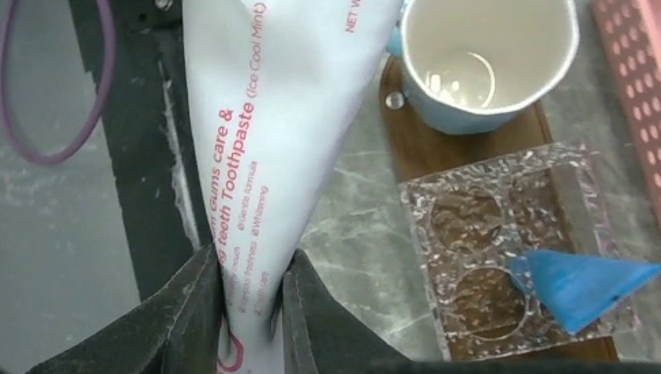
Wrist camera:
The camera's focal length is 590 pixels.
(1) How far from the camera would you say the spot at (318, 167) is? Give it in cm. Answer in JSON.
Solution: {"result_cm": 11.7}
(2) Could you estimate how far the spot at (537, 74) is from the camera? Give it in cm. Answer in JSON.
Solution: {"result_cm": 32.2}
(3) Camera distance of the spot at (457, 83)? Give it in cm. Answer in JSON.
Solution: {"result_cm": 40.2}
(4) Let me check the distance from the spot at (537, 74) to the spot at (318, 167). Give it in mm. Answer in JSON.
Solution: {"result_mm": 240}
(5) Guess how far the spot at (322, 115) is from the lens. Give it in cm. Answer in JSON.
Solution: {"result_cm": 11.1}
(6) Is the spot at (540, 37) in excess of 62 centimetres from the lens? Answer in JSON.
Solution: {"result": false}
